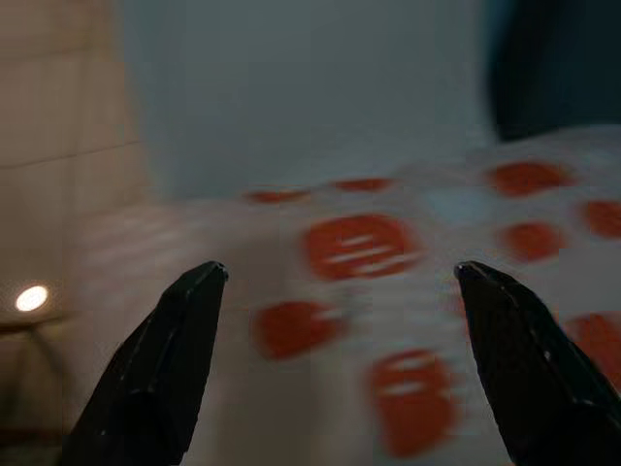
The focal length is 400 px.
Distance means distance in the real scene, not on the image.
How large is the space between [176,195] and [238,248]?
0.373ft

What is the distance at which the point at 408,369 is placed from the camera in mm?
277

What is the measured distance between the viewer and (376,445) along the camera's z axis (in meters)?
0.25

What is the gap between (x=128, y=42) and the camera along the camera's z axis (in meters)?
0.31

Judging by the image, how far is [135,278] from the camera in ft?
1.01

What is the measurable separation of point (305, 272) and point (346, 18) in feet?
0.80

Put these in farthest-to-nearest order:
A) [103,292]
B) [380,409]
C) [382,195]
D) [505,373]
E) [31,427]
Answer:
1. [31,427]
2. [382,195]
3. [103,292]
4. [380,409]
5. [505,373]

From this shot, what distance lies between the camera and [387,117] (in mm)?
447

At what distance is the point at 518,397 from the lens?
0.08 meters

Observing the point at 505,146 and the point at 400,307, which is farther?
the point at 505,146

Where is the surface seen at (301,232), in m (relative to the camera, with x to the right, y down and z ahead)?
(-0.012, 0.001, 0.332)

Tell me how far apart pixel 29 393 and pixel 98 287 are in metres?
0.74

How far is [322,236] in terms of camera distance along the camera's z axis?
33.0 centimetres

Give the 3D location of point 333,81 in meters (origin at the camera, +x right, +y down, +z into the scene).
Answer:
(0.018, -0.150, 0.402)

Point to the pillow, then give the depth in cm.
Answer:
(387, 292), 30.3 cm

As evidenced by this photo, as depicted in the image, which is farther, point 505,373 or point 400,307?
point 400,307

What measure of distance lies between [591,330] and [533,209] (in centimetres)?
10.8

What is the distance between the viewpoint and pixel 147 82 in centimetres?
33.0
